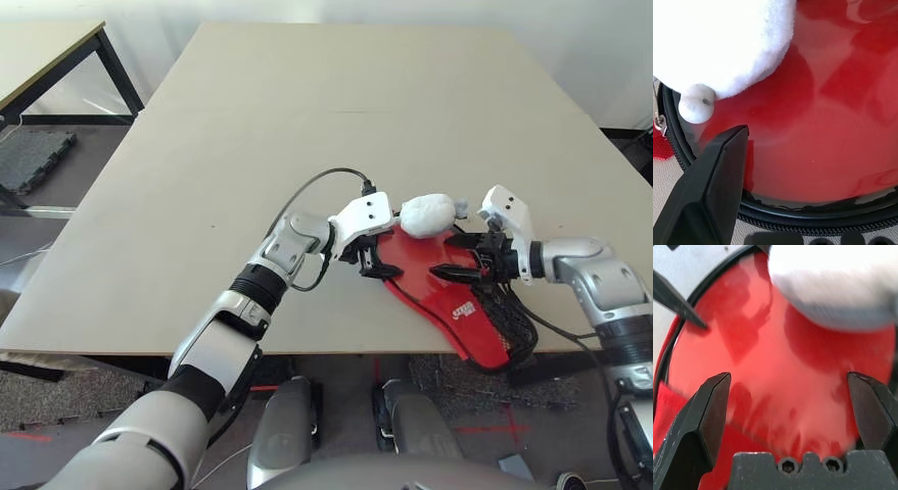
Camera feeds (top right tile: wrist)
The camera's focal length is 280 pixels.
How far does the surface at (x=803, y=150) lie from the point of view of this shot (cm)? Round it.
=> 13
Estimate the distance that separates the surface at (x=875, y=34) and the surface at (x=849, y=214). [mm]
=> 97
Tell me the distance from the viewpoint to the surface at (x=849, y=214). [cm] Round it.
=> 11
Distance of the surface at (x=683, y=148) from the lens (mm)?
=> 134
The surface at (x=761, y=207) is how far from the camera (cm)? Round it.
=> 12
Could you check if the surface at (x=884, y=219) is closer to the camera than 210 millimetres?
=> Yes
